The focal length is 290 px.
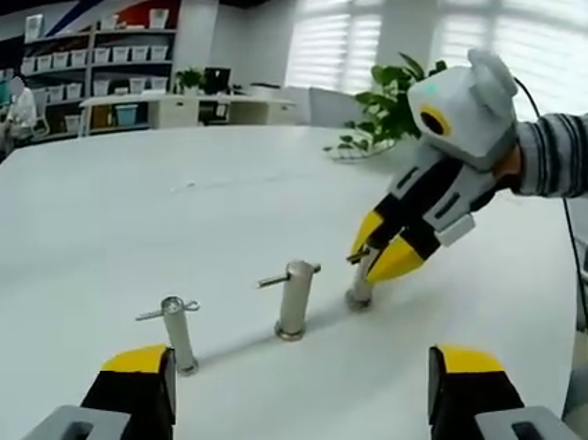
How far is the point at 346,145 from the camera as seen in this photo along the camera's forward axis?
757 mm

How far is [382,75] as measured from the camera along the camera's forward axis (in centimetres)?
82.6

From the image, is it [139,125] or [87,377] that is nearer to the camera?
[87,377]

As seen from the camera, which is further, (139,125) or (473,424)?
(139,125)

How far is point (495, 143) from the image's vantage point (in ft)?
0.543

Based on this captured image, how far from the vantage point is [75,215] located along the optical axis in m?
0.340

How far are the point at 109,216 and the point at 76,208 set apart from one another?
0.075 metres

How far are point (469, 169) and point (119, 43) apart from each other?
5.466 metres

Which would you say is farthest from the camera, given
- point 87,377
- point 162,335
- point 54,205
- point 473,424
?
point 54,205

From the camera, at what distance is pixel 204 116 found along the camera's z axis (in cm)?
377.1

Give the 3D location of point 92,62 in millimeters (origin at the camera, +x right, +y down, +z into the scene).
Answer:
(-3311, -2585, 3447)

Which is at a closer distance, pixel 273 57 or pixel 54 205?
pixel 54 205

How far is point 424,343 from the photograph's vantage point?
0.750 feet

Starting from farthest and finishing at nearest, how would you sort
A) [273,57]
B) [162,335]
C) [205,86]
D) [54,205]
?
[273,57] → [205,86] → [54,205] → [162,335]

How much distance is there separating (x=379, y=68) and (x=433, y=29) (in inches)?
84.96

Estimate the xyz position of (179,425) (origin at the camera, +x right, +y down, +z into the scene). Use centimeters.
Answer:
(-7.1, 12.7, 13.9)

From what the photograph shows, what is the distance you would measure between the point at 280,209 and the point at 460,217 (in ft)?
0.958

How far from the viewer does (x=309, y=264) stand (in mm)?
207

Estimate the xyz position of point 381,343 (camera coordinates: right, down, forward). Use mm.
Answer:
(74, 106, 227)

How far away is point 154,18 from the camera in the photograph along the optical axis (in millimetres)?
3778

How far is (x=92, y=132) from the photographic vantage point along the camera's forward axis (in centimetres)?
371.2

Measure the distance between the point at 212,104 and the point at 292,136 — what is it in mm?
3222

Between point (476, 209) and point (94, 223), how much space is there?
0.434 metres
